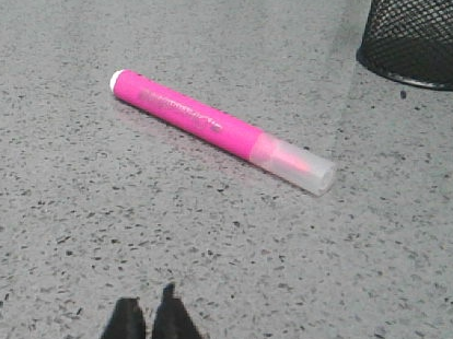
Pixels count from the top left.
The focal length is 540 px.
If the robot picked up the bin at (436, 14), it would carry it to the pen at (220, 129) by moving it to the left in the frame.
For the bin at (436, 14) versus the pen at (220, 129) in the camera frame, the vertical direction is up.
